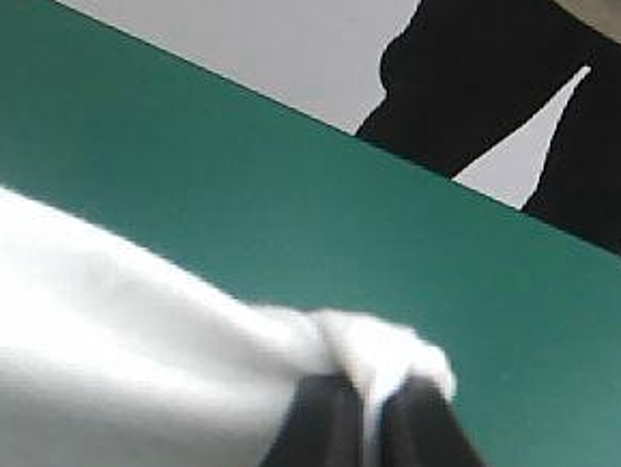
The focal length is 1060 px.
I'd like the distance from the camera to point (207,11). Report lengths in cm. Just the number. 219
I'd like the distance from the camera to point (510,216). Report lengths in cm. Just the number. 76
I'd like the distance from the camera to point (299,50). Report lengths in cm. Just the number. 216
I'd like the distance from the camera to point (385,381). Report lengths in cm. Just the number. 12
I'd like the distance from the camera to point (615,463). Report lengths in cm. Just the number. 64
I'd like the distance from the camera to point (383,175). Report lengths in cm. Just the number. 76
